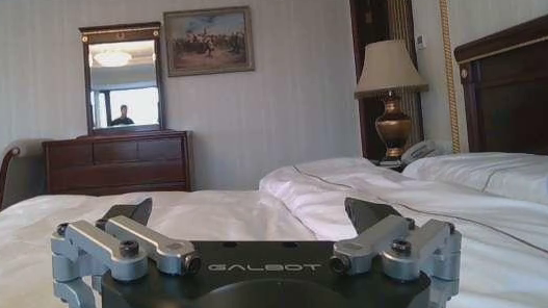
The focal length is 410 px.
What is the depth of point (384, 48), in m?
2.415
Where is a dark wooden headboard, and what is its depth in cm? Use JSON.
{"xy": [513, 70], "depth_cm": 166.1}
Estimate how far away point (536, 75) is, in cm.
154.3
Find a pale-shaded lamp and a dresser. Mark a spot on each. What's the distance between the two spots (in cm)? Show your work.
Pale-shaded lamp: at (388, 72), depth ≈ 235.8 cm
Dresser: at (132, 161), depth ≈ 324.0 cm
Difference in the image plane ≈ 180.6 cm
Depth difference = 324.0 - 235.8 = 88.2 cm
Total distance = √(difference in the image plane² + depth difference²) = √(180.6² + 88.2²) = 201.0 cm
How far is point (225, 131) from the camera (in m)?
3.730
